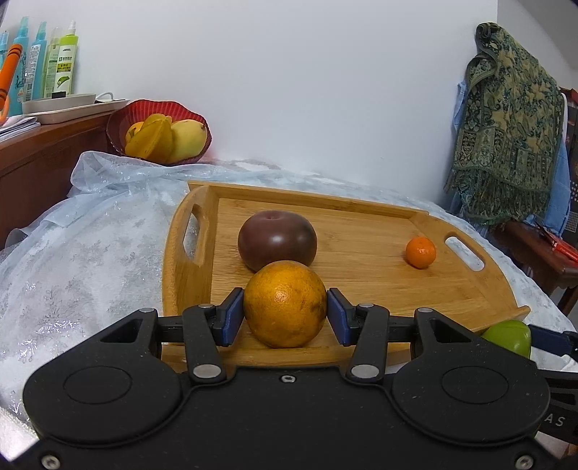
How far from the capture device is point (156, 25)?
0.468 m

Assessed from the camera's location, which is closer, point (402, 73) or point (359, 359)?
point (359, 359)

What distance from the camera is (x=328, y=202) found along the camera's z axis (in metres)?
0.377

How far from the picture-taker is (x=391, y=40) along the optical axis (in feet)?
1.834

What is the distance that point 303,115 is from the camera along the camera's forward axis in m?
0.640

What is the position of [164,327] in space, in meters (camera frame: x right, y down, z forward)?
(-0.048, 0.039, 0.092)

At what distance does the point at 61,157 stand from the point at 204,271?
340 millimetres

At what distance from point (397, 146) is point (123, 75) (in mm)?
777

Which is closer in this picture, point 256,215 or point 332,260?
point 256,215

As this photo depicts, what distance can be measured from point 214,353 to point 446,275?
0.304m

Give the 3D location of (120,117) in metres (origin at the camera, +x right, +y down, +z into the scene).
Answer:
(-0.343, -0.225, 0.440)

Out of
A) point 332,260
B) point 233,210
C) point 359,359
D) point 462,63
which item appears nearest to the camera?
point 359,359

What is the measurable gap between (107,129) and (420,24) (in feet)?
2.729

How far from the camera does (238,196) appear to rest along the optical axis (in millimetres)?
348

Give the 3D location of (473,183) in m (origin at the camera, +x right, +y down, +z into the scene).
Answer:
(0.516, -0.123, 0.616)

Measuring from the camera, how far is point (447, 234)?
35.1cm

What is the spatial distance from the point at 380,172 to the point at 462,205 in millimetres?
261

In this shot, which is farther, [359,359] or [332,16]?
[332,16]

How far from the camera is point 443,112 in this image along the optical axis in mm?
670

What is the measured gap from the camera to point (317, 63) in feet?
1.902

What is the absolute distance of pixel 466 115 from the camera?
636 millimetres

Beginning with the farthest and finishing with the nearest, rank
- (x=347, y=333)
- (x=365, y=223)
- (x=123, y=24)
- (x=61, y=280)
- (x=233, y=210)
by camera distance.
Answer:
1. (x=123, y=24)
2. (x=365, y=223)
3. (x=233, y=210)
4. (x=61, y=280)
5. (x=347, y=333)

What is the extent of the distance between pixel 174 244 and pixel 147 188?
0.202 metres
